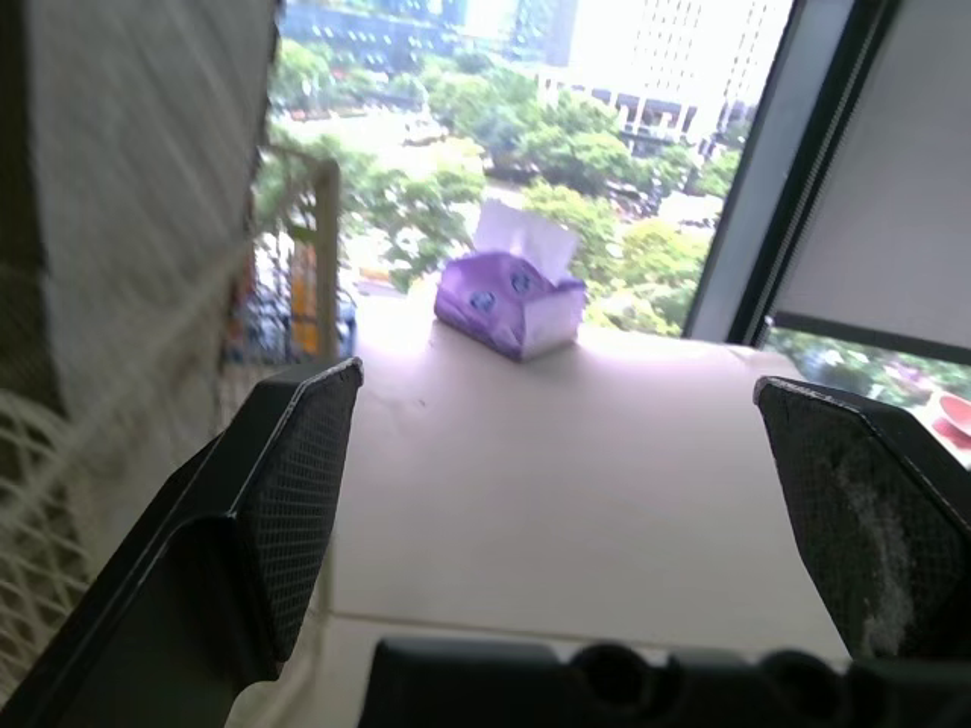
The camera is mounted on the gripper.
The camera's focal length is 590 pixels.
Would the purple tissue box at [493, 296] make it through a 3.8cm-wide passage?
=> No.
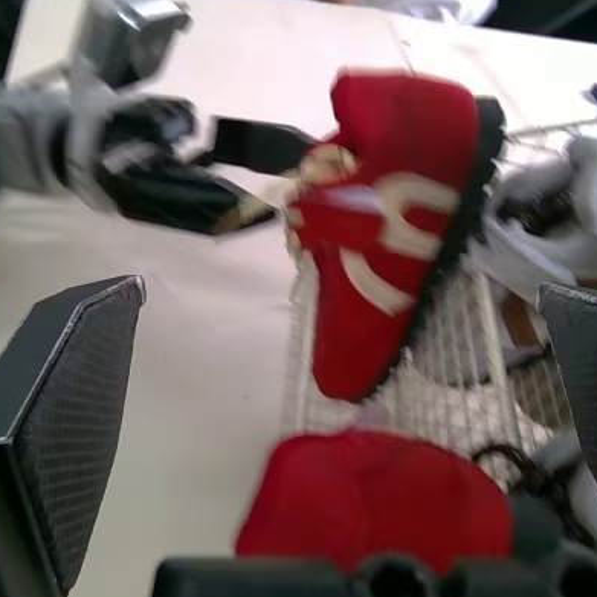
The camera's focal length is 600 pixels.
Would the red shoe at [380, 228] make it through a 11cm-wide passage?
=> Yes.
